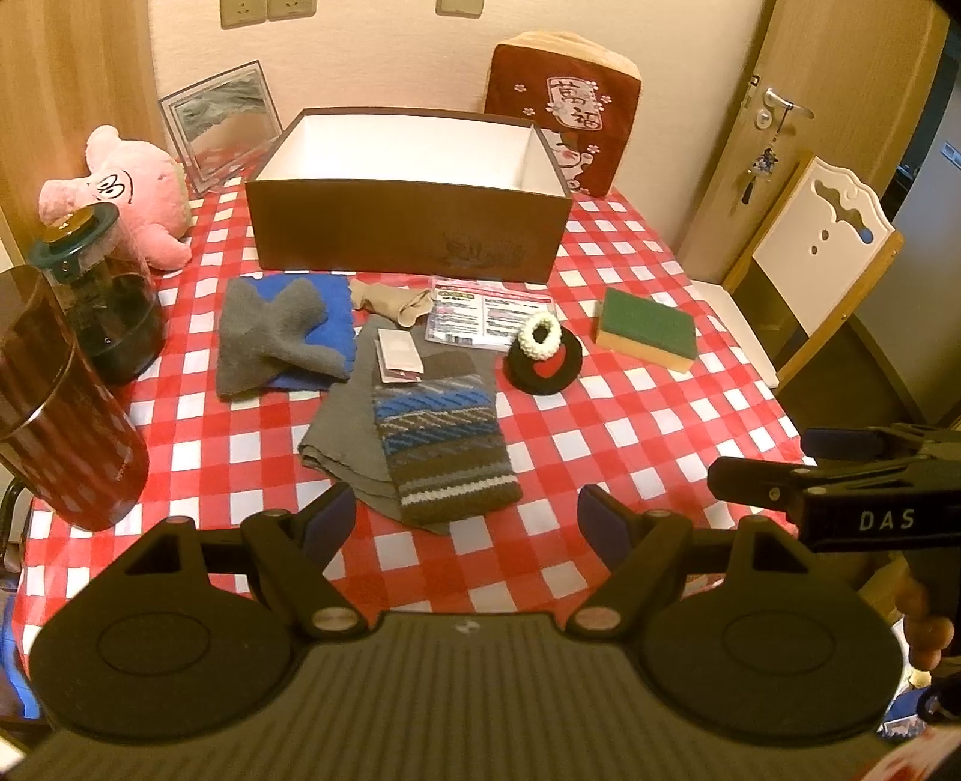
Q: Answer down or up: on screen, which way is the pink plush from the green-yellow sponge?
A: up
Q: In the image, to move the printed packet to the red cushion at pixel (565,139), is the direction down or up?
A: up
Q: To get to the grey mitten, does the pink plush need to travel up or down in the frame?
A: down
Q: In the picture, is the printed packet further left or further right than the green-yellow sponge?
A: left
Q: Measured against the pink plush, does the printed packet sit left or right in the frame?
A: right
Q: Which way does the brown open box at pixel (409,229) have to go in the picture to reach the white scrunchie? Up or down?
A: down
